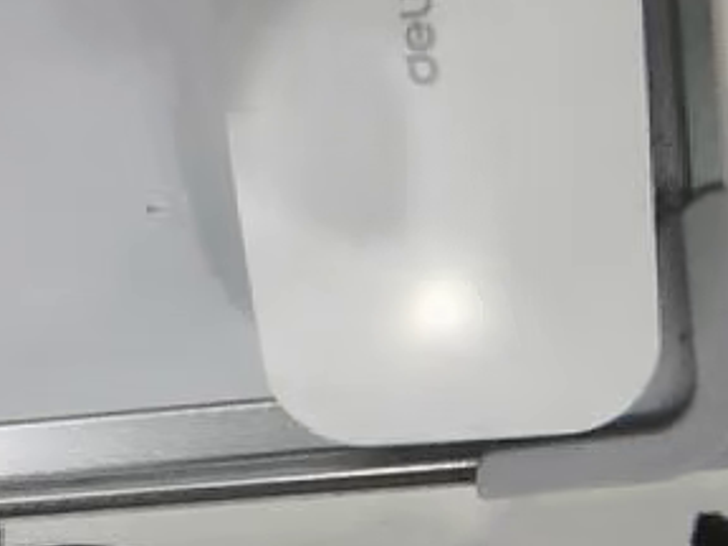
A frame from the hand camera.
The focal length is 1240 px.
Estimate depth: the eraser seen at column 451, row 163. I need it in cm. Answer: Approximately 18.0 cm
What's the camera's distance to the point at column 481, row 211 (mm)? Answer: Approximately 181 mm
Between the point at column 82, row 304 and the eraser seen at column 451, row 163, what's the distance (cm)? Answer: Approximately 8.1 cm
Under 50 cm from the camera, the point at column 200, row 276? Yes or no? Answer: Yes
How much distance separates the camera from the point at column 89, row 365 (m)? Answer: Approximately 0.226 m
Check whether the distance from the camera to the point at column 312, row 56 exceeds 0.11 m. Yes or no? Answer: Yes
